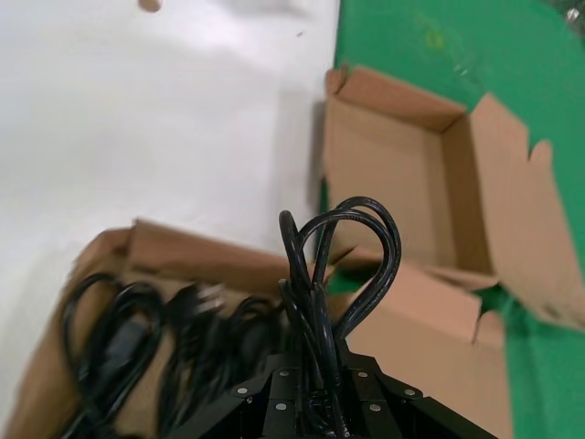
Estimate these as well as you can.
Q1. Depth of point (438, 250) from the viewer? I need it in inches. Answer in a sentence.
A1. I'd estimate 17.4 inches.

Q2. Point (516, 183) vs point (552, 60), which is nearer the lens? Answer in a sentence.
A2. Pretty sure it's point (516, 183).

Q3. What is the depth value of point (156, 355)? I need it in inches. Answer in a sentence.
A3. I'd estimate 11.5 inches.

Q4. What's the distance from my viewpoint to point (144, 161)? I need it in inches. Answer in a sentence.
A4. Point (144, 161) sits about 14.4 inches away.

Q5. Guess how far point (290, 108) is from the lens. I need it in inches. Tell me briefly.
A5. Estimated at 18.0 inches.

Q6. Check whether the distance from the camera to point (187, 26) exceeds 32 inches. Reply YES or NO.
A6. NO

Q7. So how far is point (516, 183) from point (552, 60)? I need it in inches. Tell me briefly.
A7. Around 15.7 inches, point to point.

